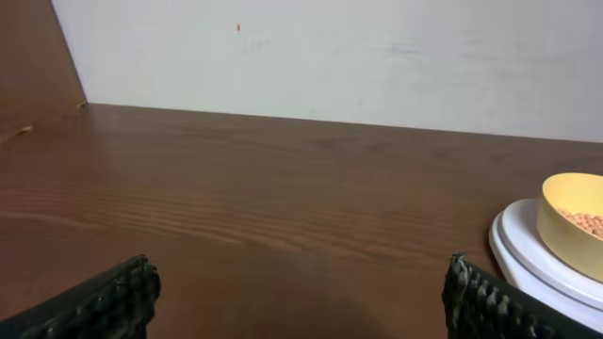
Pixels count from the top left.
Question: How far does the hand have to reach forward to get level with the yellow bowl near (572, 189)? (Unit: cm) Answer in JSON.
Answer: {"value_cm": 20.4}

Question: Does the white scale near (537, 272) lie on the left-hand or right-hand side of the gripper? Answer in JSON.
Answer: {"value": "right"}

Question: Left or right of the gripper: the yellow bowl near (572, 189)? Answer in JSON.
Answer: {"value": "right"}

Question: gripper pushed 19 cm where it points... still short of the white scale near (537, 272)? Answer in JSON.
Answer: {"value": false}

